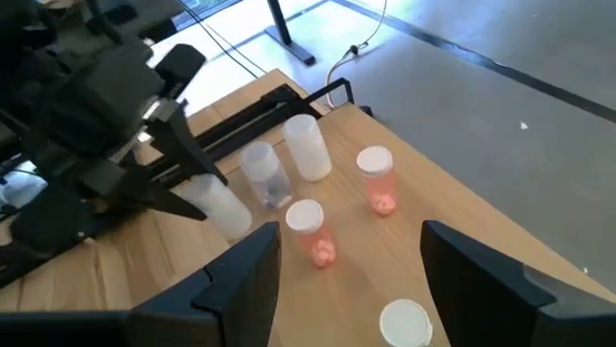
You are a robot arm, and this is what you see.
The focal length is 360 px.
Is the green bottle @ column 406, row 331 nearer the camera than the surface at column 310, row 164 is?
(A) No (B) Yes
B
Which is nearer in depth, the surface at column 170, row 26 or the surface at column 162, row 164?
(A) the surface at column 162, row 164 (B) the surface at column 170, row 26
A
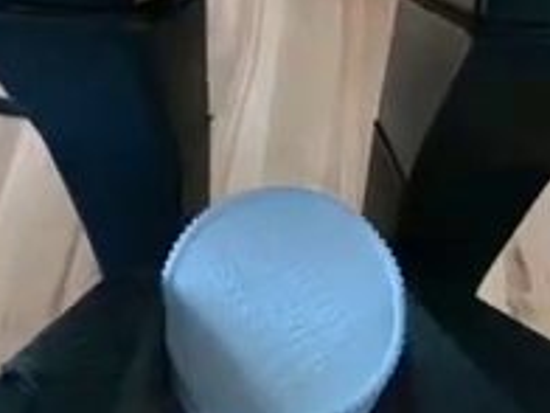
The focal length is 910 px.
Is the surface at column 223, row 155 nearer the camera than the surface at column 349, row 394 is?
(A) No (B) Yes
A
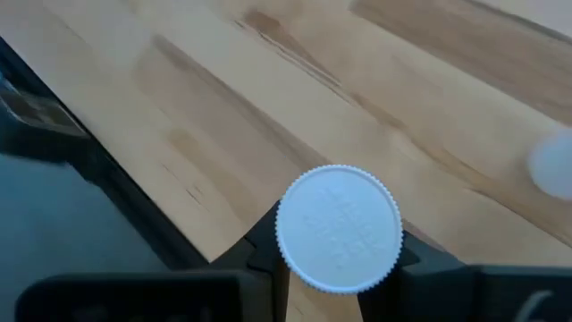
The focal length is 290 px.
Is the surface at column 329, row 295 nearer the camera than the white cap @ column 338, row 228 is?
(A) No (B) Yes
A
